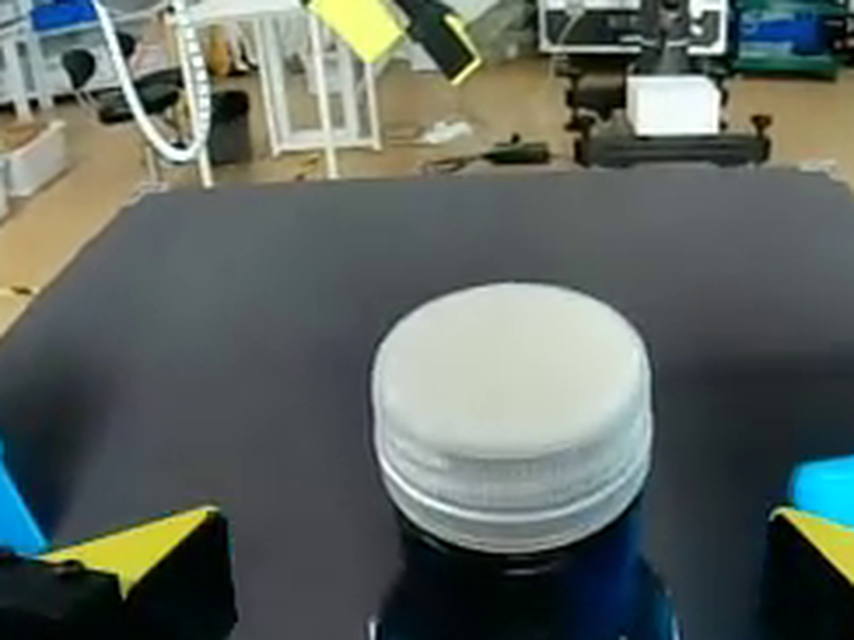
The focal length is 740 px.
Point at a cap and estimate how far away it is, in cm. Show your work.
Location: (505, 389)
Edges: (376, 417), (649, 417)
Apparent size = 649 − 376 = 273 px
True size ≈ 3.6 cm
Distance from the camera = focal length × true size ÷ apparent size = 740 × 3.6 ÷ 273 = 9.8 cm
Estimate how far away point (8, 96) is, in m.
3.770
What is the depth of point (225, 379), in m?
0.415
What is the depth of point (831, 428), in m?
0.364
